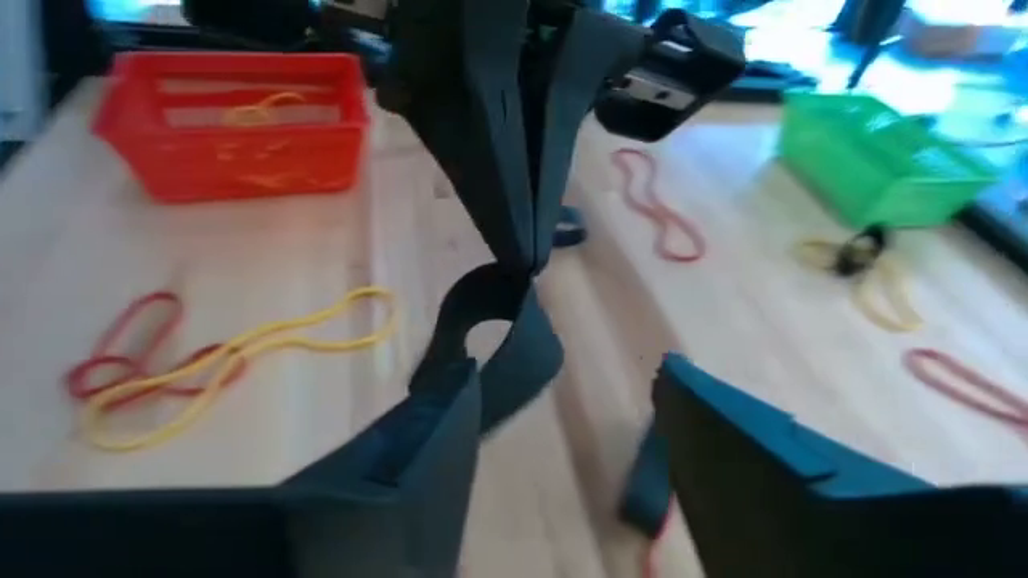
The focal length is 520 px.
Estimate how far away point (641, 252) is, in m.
0.367
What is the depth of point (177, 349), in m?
0.258
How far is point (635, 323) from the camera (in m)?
0.316
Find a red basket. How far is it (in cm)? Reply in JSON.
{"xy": [273, 101], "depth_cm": 39.8}
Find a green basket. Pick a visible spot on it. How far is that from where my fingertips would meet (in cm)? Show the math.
Where the fingertips would meet: at (574, 377), depth: about 10.9 cm
Green basket: at (893, 177), depth: about 38.3 cm
Forward = object depth - fingertip depth = 38.3 - 10.9 = 27.4 cm
Right of the fingertips: about 26.4 cm
Down from the fingertips: about -10.2 cm
Total distance = sqrt(forward^2 + right^2 + down^2) = sqrt(27.4^2 + 26.4^2 + (-10.2)^2) = 39.4 cm
